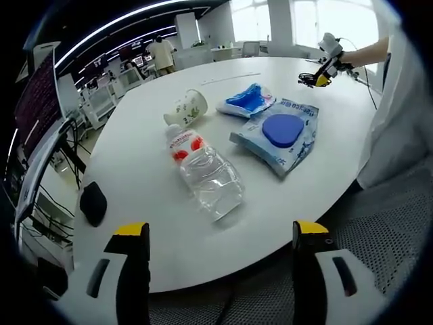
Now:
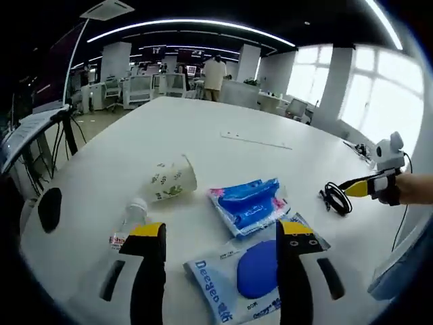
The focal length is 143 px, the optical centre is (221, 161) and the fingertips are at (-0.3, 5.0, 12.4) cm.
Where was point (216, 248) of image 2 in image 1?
[242, 129]
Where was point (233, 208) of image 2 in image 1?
[238, 104]
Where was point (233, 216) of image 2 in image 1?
[241, 107]
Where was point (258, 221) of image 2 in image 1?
[259, 107]
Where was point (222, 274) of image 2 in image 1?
[258, 138]
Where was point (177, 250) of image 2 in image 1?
[218, 142]
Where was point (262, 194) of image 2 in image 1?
[252, 94]
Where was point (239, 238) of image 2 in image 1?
[253, 118]
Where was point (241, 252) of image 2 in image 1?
[259, 126]
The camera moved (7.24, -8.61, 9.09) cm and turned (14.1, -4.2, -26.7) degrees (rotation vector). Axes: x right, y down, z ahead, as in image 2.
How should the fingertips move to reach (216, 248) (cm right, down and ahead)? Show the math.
Match in image 1: (242, 129)
Lens distortion: too large to triangulate
Depth by eye ≈ 16.9 cm
Right of the camera ≈ -0.6 cm
Down from the camera ≈ 11.9 cm
From the fingertips = (right, down, depth) - fingertips = (-0.6, 11.9, 16.9) - (-0.3, 5.0, 12.4) = (-0.3, 6.9, 4.5) cm
Would closing now pinch that exact spot? no
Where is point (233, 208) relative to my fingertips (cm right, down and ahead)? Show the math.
Match in image 1: (238, 104)
Lens distortion: too large to triangulate
Depth by eye ≈ 20.5 cm
Right of the camera ≈ 1.8 cm
Down from the camera ≈ 7.0 cm
From the fingertips = (right, down, depth) - fingertips = (1.8, 7.0, 20.5) - (-0.3, 5.0, 12.4) = (2.1, 2.0, 8.1) cm
Would closing now pinch that exact spot? no
